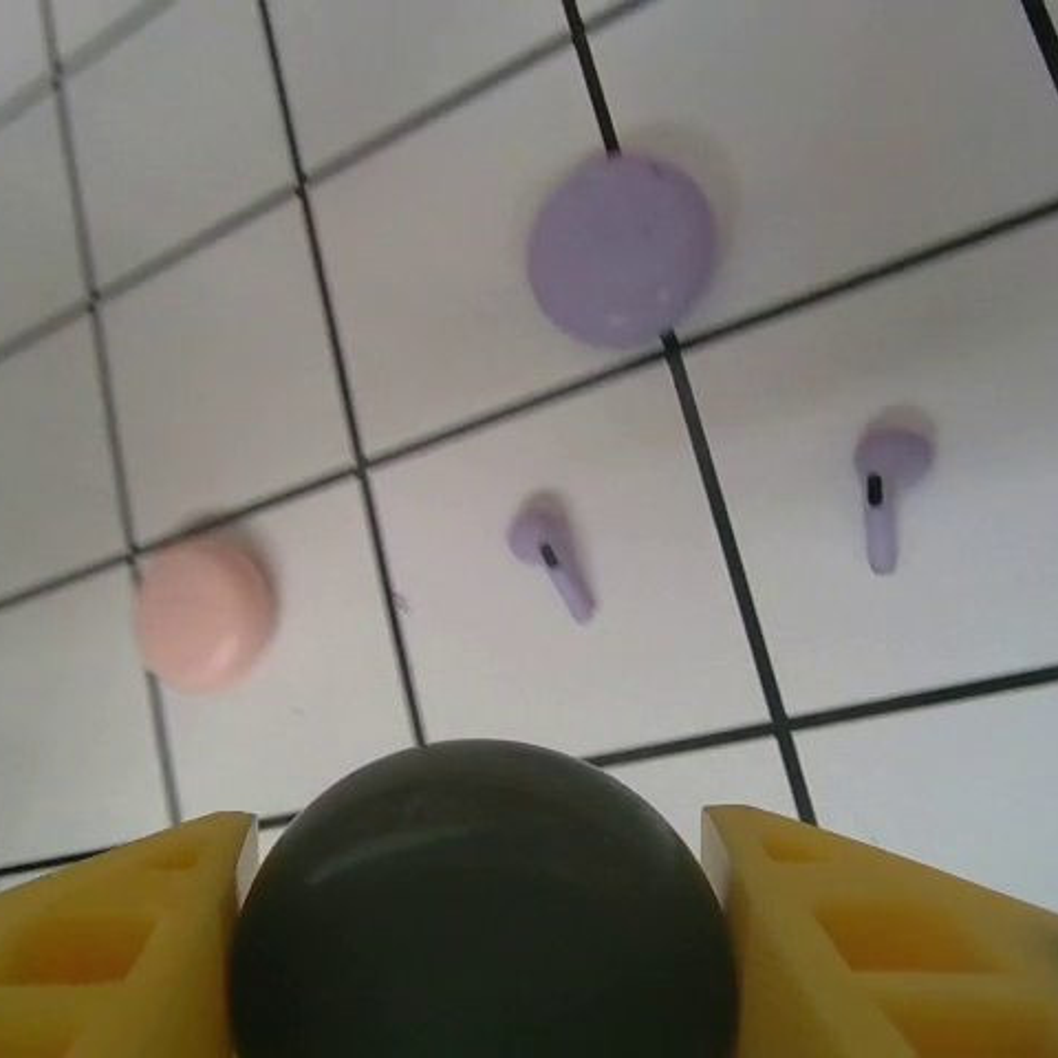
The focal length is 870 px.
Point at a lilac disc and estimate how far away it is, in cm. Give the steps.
Pixel: (622, 254)
Edge pixels: (553, 321), (693, 181)
Apparent size = sqrt((693 - 553)^2 + (321 - 181)^2) = 198 px
Physical size ≈ 4.8 cm
Distance = focal length * physical size / apparent size = 870 * 4.8 / 198 = 21.1 cm
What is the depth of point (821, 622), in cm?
21.0
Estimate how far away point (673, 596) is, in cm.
22.6
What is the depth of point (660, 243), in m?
0.21
